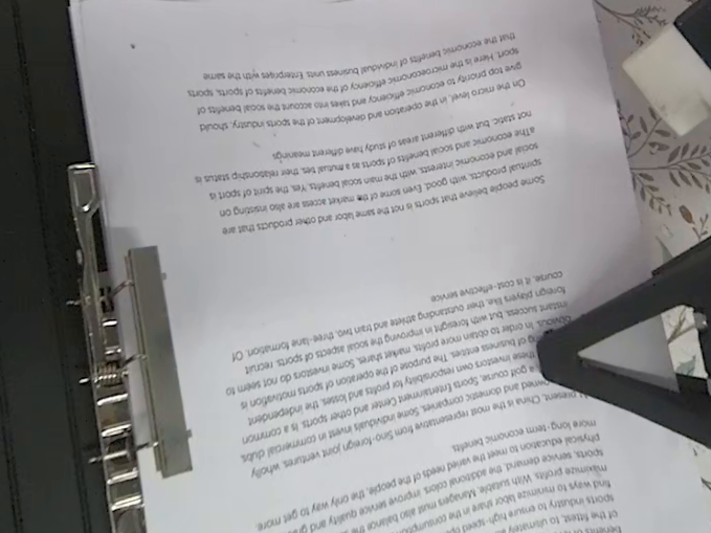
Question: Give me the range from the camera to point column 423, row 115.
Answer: 30.3 centimetres

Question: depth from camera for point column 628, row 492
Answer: 31.7 centimetres

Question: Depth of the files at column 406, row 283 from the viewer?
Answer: 28.8 centimetres

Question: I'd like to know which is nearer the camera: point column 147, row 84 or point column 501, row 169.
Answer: point column 147, row 84

